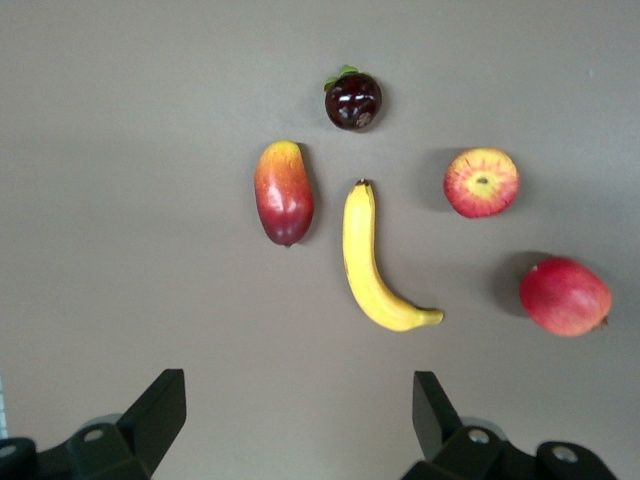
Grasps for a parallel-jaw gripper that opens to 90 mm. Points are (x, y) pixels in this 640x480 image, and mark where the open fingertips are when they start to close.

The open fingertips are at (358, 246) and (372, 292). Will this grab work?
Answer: No

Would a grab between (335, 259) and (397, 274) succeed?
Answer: Yes

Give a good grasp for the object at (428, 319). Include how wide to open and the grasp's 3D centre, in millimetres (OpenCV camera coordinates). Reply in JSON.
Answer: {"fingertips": [[344, 279], [387, 258]], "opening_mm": 60, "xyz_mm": [51, 31, 474]}

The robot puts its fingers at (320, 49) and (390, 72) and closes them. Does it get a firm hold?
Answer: No

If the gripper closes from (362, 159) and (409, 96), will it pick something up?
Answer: No

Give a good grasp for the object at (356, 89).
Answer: [[330, 133], [375, 68]]

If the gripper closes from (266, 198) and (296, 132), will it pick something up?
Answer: No

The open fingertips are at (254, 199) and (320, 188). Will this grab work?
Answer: Yes

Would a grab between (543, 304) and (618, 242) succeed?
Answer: No

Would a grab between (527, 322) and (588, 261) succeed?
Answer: Yes

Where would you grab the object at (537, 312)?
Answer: [[523, 321], [599, 266]]

